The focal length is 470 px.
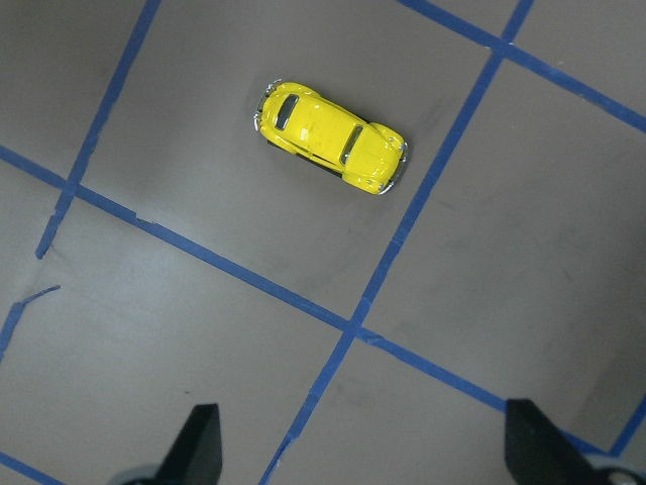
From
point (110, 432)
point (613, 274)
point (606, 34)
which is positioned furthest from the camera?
point (110, 432)

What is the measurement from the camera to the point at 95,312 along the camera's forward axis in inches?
14.96

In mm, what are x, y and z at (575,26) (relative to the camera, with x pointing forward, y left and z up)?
(342, -184, 158)

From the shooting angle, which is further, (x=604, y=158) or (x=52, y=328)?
(x=52, y=328)

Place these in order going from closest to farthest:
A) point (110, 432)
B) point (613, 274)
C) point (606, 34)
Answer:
1. point (606, 34)
2. point (613, 274)
3. point (110, 432)

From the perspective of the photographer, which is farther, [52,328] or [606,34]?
[52,328]

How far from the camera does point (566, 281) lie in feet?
1.204

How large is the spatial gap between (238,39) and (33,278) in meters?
0.249

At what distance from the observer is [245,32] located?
13.76 inches

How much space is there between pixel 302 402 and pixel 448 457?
0.425 ft

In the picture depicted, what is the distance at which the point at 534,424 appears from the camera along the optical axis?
126 mm

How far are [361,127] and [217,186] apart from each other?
0.121 m

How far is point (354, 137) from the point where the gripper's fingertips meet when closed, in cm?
21.1

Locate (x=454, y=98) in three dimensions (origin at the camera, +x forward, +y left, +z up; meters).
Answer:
(0.352, -0.097, 0.108)

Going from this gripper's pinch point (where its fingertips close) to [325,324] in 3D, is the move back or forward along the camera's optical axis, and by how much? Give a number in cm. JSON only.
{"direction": "forward", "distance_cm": 21.6}

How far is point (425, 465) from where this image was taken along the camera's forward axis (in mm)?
390

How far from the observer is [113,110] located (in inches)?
14.11

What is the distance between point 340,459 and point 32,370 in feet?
0.873

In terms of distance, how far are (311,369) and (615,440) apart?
0.256 m

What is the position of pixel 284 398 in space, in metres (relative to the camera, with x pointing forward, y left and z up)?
(0.385, 0.034, -0.128)

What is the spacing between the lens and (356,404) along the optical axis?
0.384m

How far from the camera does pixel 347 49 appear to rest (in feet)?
1.148

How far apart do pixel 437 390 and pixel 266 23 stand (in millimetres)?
314

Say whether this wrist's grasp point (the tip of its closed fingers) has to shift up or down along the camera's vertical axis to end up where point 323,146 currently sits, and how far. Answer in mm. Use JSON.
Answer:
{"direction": "up", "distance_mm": 124}

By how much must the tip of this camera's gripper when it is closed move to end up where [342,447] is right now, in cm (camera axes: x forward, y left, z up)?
(22.9, -0.3, -11.2)

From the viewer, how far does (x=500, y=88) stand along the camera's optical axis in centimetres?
34.9

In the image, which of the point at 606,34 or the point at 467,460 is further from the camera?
the point at 467,460
